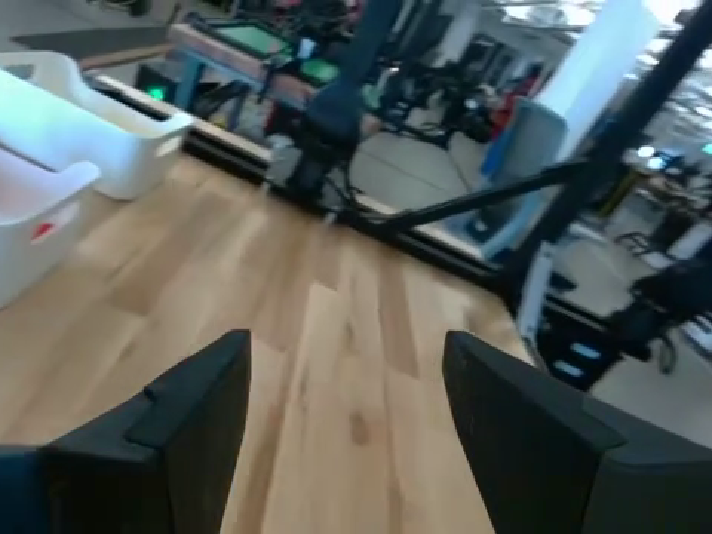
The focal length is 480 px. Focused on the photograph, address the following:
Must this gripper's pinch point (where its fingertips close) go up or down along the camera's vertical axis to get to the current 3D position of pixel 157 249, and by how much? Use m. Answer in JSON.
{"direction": "up", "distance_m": 0.037}

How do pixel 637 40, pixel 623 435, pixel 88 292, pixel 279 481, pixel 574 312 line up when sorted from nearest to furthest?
pixel 623 435, pixel 279 481, pixel 88 292, pixel 574 312, pixel 637 40

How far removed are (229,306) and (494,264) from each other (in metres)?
0.511

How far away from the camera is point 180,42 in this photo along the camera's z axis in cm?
166.7

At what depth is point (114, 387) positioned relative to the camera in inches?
12.40

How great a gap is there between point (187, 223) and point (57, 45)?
4.106 metres

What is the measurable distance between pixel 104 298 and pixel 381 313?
309mm

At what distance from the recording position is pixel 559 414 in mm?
71

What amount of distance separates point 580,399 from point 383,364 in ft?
1.384

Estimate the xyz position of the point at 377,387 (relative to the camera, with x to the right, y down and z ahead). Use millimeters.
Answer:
(19, 114, 454)

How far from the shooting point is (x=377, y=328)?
54.1 centimetres

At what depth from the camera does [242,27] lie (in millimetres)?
2093

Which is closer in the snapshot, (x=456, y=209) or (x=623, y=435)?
(x=623, y=435)

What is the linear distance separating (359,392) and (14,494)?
0.414 meters

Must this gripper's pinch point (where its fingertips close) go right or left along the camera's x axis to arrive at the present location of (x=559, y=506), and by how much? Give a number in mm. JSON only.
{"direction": "right", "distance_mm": 29}

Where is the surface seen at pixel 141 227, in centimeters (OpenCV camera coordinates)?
(-22.6, -4.2, 48.7)

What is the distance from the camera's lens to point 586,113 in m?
3.095

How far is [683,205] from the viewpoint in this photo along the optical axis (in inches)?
154.76

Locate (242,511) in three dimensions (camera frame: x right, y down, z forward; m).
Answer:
(-0.070, 0.151, 0.289)

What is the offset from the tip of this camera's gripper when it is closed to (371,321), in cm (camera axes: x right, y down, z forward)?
(1.6, 4.1, 44.0)

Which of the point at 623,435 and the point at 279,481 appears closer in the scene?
the point at 623,435

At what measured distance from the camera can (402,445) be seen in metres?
0.405

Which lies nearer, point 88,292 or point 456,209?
point 88,292

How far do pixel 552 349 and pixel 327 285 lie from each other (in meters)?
0.467

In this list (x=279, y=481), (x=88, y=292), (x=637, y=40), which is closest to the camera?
(x=279, y=481)

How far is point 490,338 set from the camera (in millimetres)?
653

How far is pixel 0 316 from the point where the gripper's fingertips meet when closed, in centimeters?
32.5
